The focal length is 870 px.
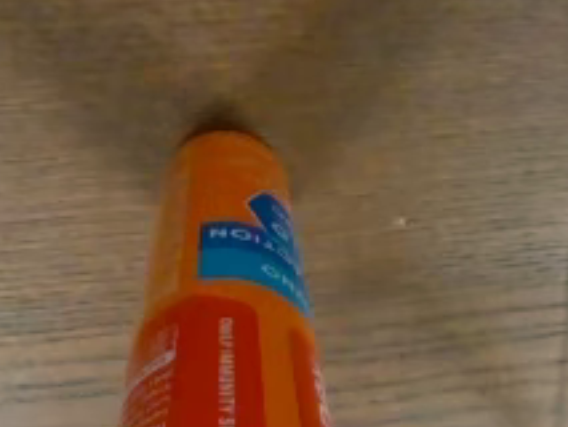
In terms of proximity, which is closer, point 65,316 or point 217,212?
point 217,212

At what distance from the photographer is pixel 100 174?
0.193m

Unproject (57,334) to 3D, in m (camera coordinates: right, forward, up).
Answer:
(-0.056, 0.210, -0.030)

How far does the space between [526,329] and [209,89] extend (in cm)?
9.7

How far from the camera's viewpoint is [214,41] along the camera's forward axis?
0.180m

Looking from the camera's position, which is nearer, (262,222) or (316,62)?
(262,222)

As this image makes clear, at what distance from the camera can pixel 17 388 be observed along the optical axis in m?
0.216

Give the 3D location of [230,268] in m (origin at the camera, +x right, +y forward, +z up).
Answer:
(-0.008, 0.128, -0.008)

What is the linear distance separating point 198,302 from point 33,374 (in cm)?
11.2

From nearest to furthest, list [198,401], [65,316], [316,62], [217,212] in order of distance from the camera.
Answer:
[198,401] → [217,212] → [316,62] → [65,316]

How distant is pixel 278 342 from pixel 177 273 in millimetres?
25

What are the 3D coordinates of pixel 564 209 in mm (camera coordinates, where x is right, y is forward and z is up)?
(63, 200, 1)

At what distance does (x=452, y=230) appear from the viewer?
0.202 metres

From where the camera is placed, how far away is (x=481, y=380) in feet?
0.719

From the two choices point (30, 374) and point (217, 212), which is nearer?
point (217, 212)

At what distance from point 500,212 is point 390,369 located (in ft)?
0.158

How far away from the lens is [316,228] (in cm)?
20.0

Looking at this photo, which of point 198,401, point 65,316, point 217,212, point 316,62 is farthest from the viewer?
point 65,316

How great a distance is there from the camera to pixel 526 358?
0.216 metres

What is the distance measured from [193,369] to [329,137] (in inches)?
3.82

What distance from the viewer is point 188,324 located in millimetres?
114

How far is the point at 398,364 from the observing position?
21.7 centimetres

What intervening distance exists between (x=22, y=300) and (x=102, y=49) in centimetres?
6.6
